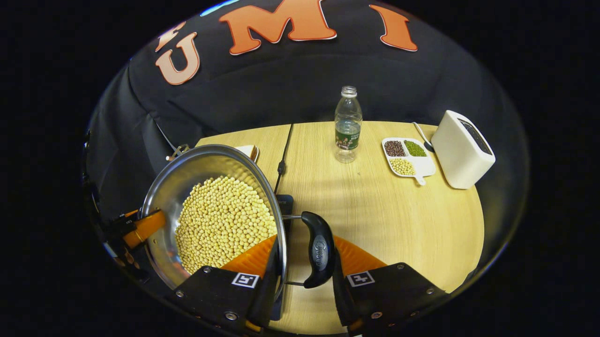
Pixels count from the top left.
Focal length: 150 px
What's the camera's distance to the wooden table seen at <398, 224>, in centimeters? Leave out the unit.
25.1

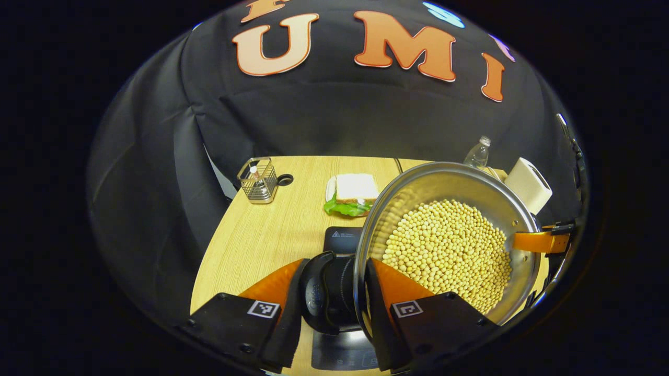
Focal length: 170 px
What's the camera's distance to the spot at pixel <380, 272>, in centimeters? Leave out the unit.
10.3

